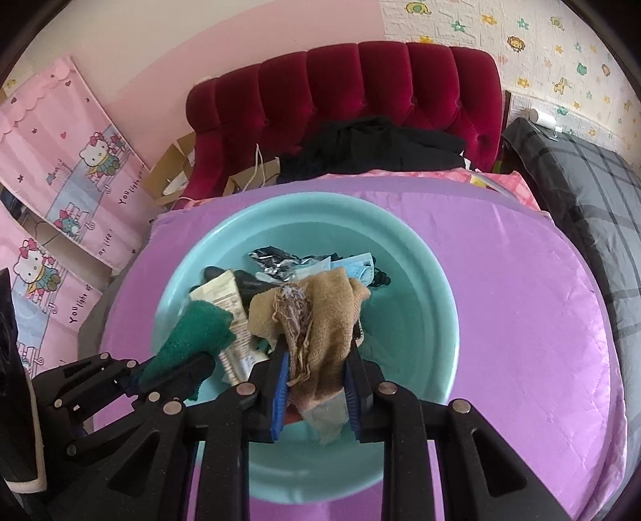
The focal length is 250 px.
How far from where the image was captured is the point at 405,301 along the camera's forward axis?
0.207 m

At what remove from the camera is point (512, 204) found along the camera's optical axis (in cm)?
26.9

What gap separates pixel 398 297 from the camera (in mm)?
219

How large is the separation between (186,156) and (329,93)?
865 mm

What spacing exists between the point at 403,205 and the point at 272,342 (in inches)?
10.84

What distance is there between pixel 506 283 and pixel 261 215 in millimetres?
291

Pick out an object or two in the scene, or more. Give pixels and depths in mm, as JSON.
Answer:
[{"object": "purple quilted cover", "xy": [521, 301], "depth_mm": 212}, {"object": "red tufted sofa", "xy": [361, 88], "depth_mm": 651}, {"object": "green sock", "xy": [192, 333], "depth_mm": 127}, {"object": "tan knitted sock", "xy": [325, 317], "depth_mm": 111}, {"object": "basin", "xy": [421, 321], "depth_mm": 180}]

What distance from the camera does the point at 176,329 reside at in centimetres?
12.6

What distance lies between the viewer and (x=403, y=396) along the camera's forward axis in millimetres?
73

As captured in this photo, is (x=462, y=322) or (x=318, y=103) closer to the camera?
(x=462, y=322)

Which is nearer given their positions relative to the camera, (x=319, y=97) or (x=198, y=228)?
(x=198, y=228)

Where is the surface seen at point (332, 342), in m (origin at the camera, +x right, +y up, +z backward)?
(0.007, -0.029, -0.107)

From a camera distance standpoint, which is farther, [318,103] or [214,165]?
[214,165]

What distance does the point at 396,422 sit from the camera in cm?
6.2

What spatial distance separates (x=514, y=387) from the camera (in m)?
0.175

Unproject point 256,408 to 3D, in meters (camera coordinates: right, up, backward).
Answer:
(-0.021, -0.045, -0.075)

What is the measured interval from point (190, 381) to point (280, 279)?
0.475 ft

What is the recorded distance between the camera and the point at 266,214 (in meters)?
0.249
